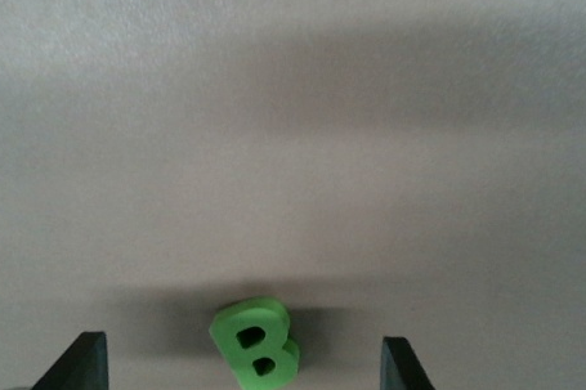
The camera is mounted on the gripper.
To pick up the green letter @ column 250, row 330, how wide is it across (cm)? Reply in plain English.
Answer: The real width of the green letter @ column 250, row 330 is roughly 2.3 centimeters.
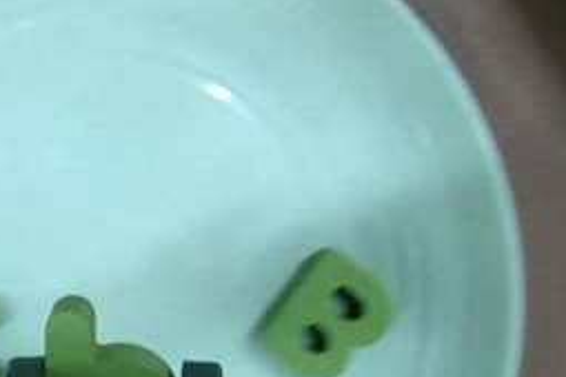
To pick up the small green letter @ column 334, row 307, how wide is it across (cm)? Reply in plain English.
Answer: The real width of the small green letter @ column 334, row 307 is roughly 2.4 centimeters.
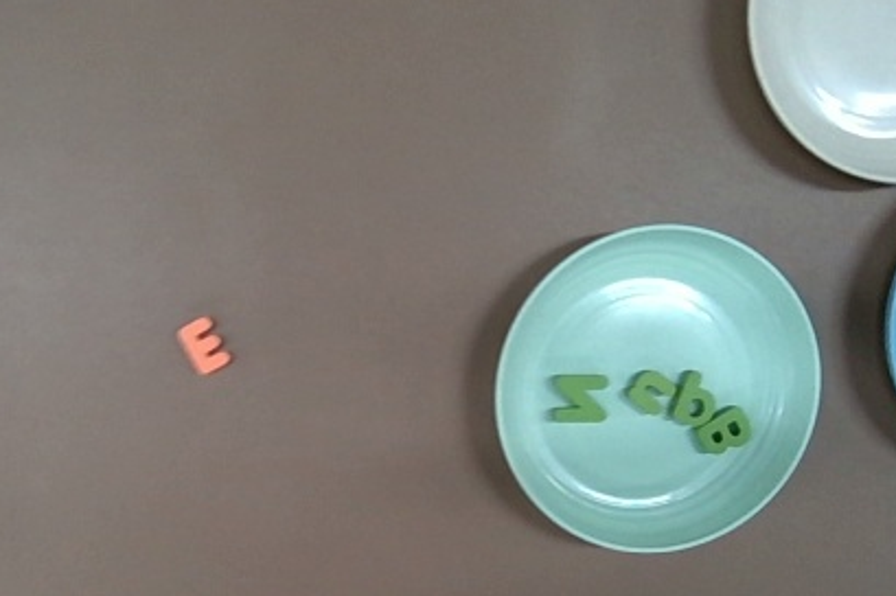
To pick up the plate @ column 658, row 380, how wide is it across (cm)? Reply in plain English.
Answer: The real width of the plate @ column 658, row 380 is roughly 19.7 centimeters.
